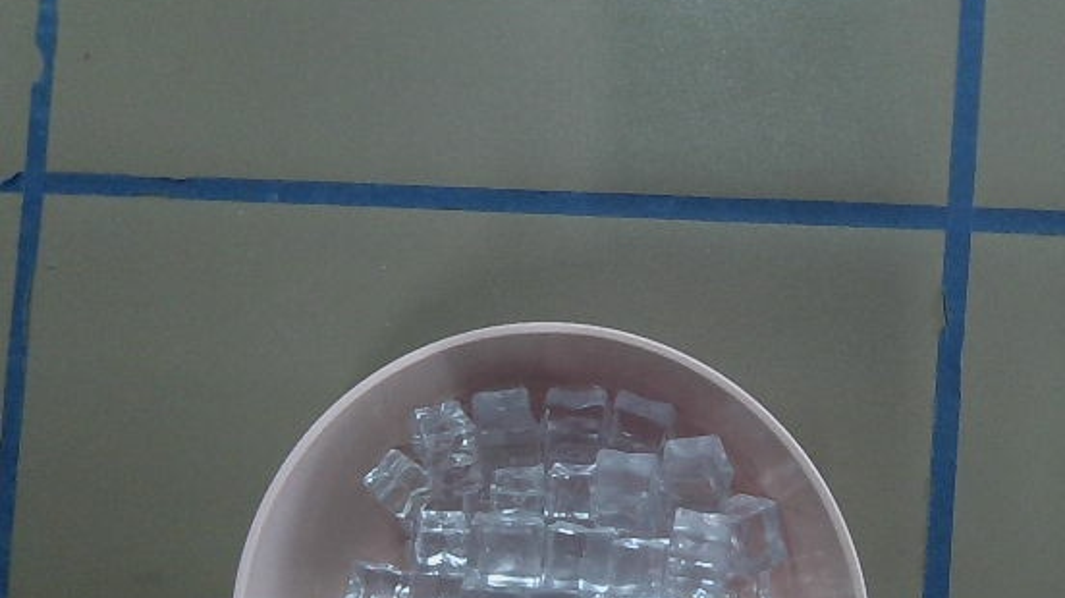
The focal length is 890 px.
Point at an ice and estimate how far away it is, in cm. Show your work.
Location: (641, 423)
Opposite edges: (611, 416), (670, 434)
Size in the image = √((670 − 611)² + (434 − 416)²) = 62 px
True size ≈ 2.3 cm
Distance from the camera = focal length × true size / size in the image = 890 × 2.3 / 62 = 33.0 cm
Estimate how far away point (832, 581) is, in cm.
29.1
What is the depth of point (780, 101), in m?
0.374
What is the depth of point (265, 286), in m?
0.392
